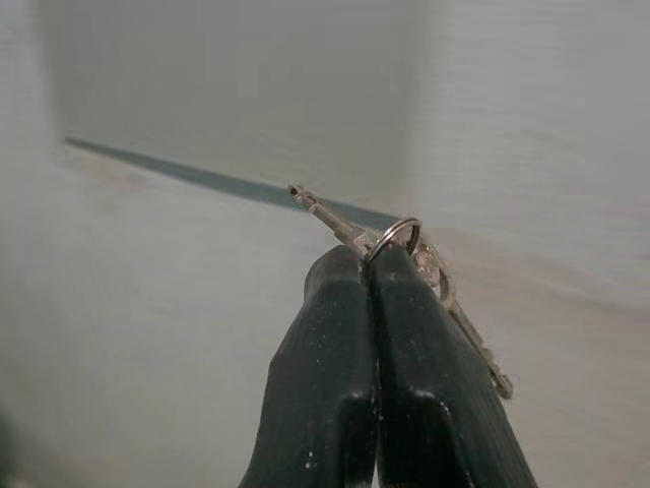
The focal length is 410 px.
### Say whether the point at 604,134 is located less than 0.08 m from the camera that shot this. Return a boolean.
false

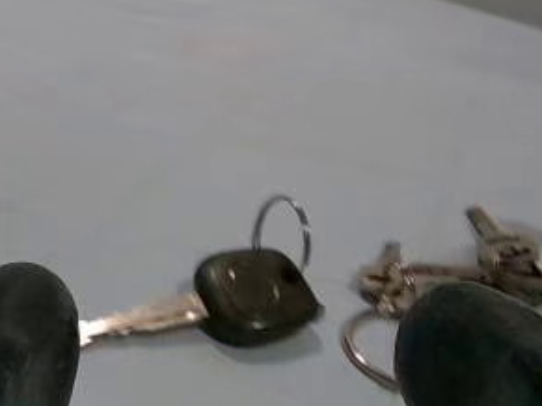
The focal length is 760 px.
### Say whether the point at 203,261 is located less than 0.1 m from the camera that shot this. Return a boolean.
false

